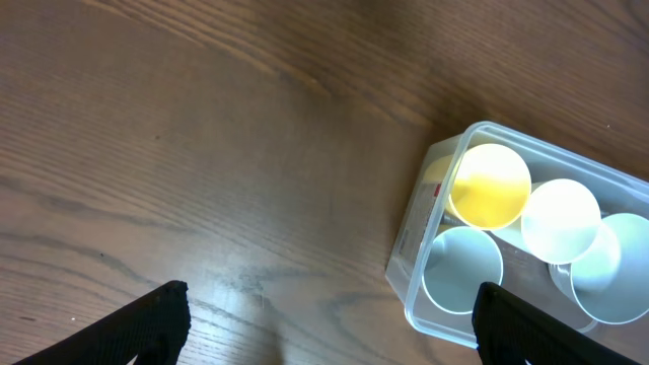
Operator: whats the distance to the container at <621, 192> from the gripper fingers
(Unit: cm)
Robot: Approximately 36.2 centimeters
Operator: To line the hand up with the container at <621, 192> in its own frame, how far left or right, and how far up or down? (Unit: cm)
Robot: 28.6 centimeters right, 7.3 centimeters down
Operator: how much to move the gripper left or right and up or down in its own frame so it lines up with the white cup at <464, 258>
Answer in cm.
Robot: 13.1 centimeters right, 12.7 centimeters down
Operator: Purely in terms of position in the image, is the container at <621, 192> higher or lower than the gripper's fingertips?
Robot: Higher
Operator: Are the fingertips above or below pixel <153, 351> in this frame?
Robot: Above
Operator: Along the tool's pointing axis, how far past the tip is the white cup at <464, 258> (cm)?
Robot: Approximately 17.7 centimeters
